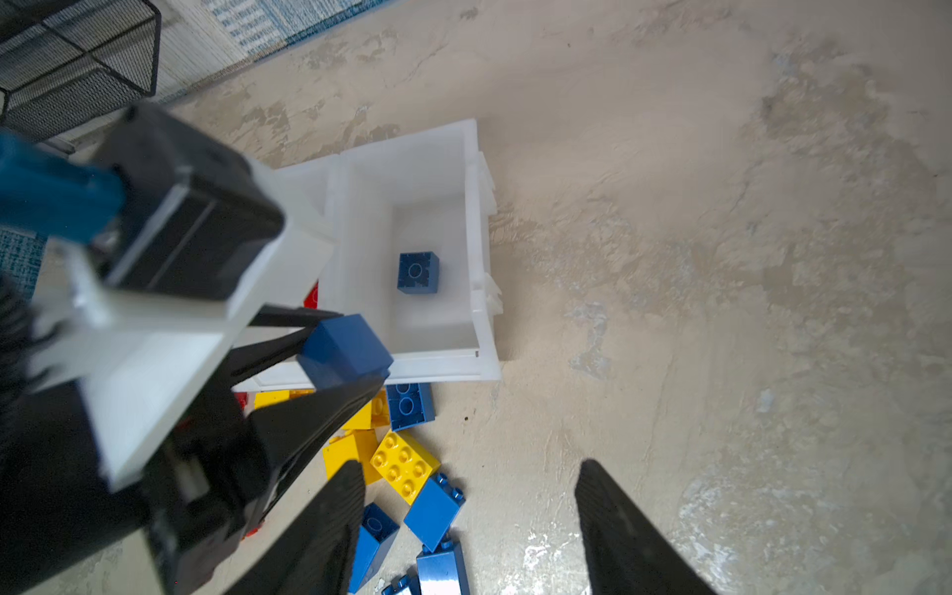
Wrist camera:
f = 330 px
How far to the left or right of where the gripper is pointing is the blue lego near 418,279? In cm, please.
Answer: Approximately 4.9 cm left.
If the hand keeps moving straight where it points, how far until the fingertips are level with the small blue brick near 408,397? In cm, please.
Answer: 15.4 cm along the approach axis.
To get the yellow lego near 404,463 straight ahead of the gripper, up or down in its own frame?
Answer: For pointing at the yellow lego near 404,463, the required vertical shift in gripper coordinates is down.
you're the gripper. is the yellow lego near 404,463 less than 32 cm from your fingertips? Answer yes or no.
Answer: Yes
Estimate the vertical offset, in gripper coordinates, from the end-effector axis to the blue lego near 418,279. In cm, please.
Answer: For the arm to point straight at the blue lego near 418,279, its up/down shift in the gripper frame is 3.5 cm down.
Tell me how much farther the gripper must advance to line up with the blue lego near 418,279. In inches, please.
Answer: 8.4 in from the fingertips.
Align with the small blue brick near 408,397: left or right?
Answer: Left for the small blue brick near 408,397.
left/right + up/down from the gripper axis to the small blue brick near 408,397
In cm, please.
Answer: The gripper should go 5.4 cm left and 11.0 cm down.
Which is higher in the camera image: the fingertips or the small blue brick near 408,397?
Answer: The small blue brick near 408,397 is higher in the camera image.
